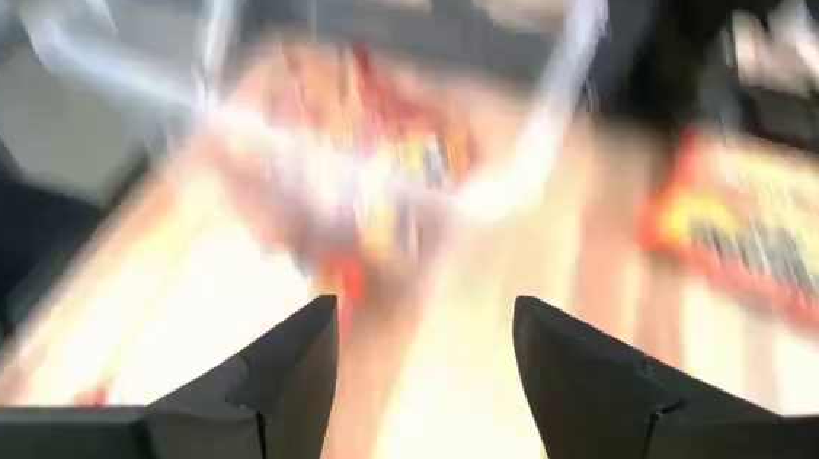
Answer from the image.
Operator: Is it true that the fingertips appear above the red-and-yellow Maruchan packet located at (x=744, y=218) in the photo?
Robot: no
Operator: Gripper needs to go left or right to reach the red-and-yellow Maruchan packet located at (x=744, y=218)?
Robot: right
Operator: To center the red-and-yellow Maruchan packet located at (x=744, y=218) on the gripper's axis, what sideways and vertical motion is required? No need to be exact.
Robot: right 0.26 m, then down 0.06 m
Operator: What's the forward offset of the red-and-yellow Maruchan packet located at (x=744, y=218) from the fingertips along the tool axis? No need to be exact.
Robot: 0.25 m
